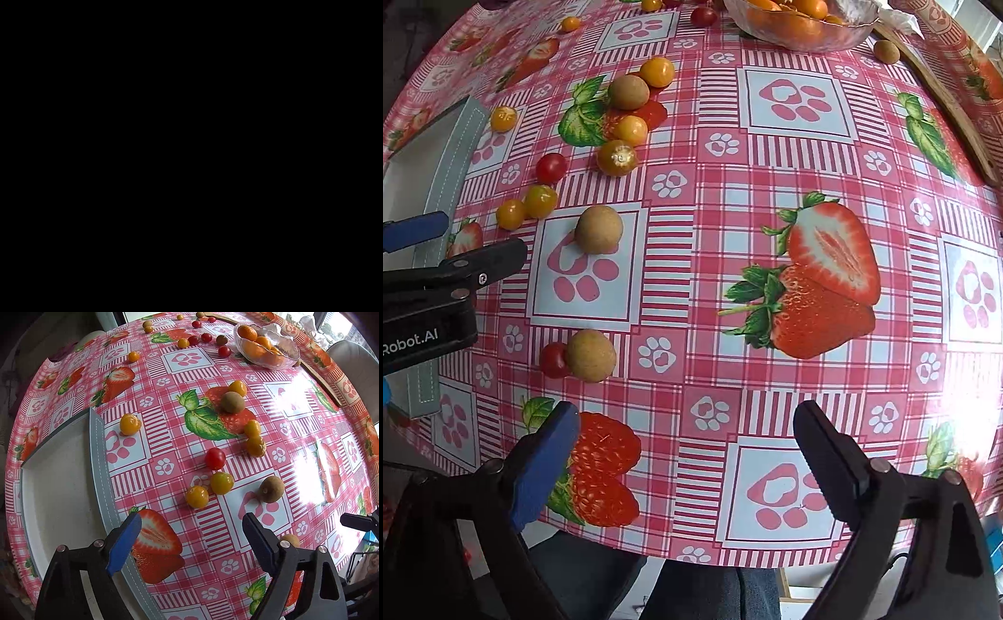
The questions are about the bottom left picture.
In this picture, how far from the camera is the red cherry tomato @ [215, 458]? It's roughly 5 inches from the lens.
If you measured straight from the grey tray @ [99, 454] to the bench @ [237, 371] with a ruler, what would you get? Roughly 9 inches.
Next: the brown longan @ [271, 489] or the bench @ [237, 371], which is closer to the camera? the brown longan
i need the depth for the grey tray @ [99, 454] 5 inches from the camera.
